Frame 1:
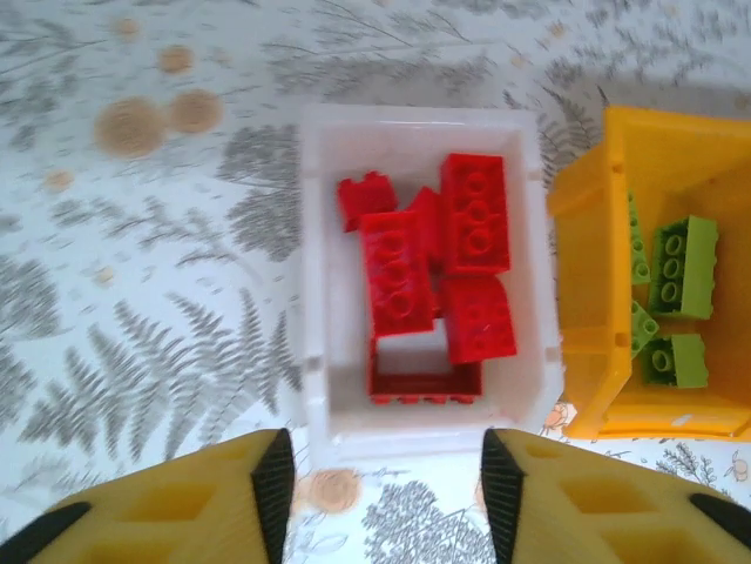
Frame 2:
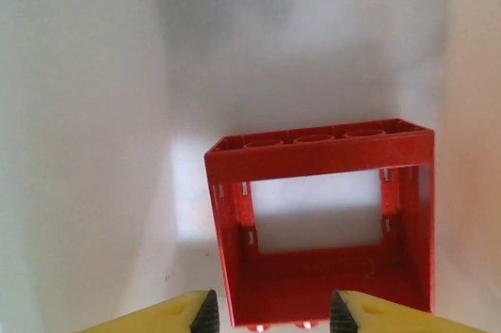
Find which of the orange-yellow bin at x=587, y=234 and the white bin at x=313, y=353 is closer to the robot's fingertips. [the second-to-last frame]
the white bin

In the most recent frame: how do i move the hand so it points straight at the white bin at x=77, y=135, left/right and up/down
left by 74 mm / up by 24 mm

